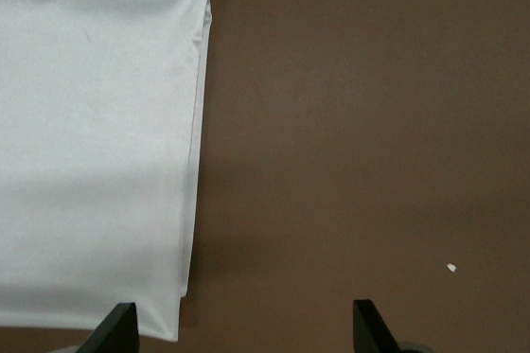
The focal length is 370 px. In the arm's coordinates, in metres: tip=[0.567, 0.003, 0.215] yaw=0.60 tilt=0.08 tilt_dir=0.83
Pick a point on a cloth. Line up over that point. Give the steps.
Cloth: pixel (86, 57)
Going straight down, the gripper lands at: (241, 210)
Offset right in the image ≈ -0.144 m
Offset up in the image ≈ 0.153 m
Image right, in the arm's axes = (cos(yaw), sin(yaw)) = (cos(0.60), sin(0.60)) = (0.825, 0.565)
Image up, in the arm's axes = (-sin(yaw), cos(yaw)) = (-0.565, 0.825)
Move = offset right × image right + offset up × image up = -0.144 × (0.825, 0.565) + 0.153 × (-0.565, 0.825) = (-0.205, 0.045) m
Target = tip + move = (0.567, 0.003) + (-0.205, 0.045) = (0.362, 0.048) m
Distance to move = √((-0.205)² + 0.045²) = 0.210 m
Already lined up (within 0.02 m)? 0.210 ≥ 0.02, so no
